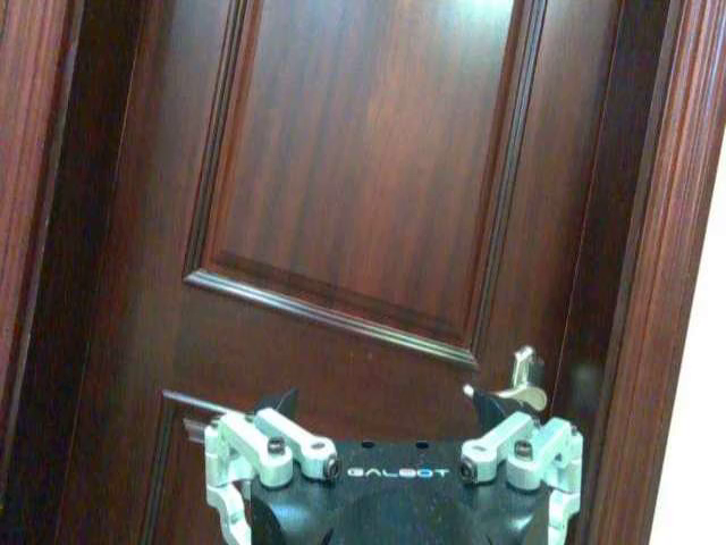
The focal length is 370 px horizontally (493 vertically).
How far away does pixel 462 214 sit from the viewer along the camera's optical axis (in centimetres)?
52.0

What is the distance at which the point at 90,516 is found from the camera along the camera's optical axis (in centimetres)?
51.0

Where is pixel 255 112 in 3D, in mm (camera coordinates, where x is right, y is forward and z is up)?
(-158, 518, 170)

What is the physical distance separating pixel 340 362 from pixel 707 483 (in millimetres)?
447

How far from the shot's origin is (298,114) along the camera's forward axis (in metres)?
0.519

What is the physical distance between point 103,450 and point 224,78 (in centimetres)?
42.2

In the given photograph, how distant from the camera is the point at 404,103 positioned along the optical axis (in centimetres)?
51.9

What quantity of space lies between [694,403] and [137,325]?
28.03 inches

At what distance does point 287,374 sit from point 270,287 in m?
0.093

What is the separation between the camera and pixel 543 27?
0.524 metres

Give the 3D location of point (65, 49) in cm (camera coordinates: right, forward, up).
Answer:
(-34.0, 41.4, 19.0)

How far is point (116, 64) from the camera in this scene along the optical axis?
18.87 inches

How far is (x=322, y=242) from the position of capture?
0.518m

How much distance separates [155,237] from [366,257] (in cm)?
29.6

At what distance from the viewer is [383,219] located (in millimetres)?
518

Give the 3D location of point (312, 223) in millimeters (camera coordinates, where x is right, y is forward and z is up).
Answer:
(-78, 519, 55)

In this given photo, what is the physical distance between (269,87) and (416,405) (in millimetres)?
392

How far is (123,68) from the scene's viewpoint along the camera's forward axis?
492mm
